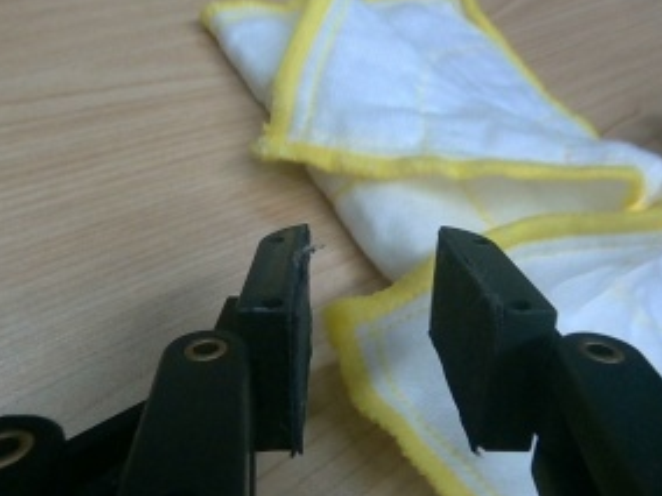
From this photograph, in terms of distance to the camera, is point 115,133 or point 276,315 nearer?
point 276,315

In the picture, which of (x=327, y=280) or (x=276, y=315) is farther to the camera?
(x=327, y=280)

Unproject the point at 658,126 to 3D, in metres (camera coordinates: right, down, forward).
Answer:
(0.159, -0.059, 0.247)

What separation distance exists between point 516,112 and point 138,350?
0.168m

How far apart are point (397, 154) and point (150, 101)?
0.270ft

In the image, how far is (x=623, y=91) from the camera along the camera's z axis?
25.4 centimetres

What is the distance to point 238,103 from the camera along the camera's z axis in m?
0.175

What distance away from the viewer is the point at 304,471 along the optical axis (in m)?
0.120

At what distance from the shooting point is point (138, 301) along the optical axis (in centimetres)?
13.0

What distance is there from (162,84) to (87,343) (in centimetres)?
9.2

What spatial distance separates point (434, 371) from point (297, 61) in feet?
0.352

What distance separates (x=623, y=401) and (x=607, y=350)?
1.1 cm

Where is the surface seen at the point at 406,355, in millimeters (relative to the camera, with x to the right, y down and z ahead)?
(18, 25, 119)

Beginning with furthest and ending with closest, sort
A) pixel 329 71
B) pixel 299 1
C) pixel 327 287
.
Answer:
pixel 299 1, pixel 329 71, pixel 327 287

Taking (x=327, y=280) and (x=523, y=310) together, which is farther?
(x=327, y=280)

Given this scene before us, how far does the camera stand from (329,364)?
126mm

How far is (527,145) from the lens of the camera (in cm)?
16.6

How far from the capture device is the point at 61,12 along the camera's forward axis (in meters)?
0.174

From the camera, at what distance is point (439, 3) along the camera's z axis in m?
0.240

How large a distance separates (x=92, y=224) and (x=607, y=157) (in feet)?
0.523

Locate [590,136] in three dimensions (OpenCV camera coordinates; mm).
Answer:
(112, -48, 219)

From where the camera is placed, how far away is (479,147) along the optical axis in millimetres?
161

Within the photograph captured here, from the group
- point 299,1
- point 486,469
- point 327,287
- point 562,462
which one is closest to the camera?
point 562,462
